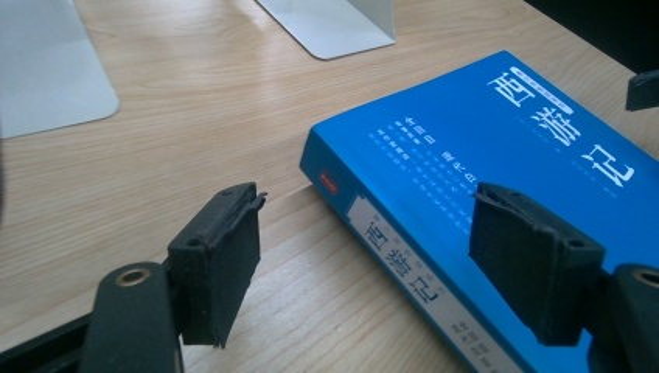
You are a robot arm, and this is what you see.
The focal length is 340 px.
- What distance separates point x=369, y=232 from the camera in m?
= 0.14
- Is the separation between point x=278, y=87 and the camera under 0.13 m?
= no
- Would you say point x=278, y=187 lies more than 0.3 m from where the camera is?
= no
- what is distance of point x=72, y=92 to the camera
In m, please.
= 0.17
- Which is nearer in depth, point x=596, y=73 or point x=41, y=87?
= point x=41, y=87
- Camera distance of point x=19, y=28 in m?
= 0.19
